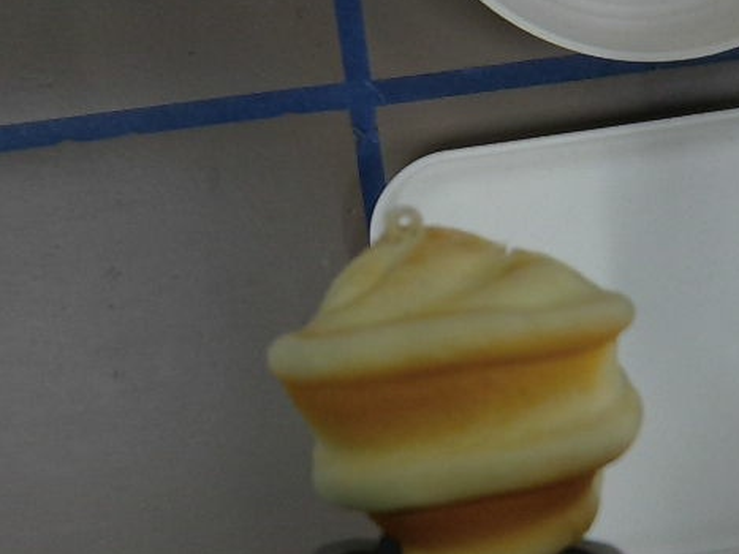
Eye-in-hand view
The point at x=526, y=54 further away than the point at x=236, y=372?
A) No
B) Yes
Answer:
A) No
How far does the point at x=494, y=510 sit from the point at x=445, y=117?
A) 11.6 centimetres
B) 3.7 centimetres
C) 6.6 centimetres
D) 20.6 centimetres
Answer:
D) 20.6 centimetres
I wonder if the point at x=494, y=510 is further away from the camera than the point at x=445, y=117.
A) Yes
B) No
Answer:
B) No
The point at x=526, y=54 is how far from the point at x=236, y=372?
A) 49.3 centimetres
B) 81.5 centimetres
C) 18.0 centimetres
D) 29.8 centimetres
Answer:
C) 18.0 centimetres
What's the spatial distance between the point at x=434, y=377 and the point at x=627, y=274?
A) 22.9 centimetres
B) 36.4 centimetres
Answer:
A) 22.9 centimetres
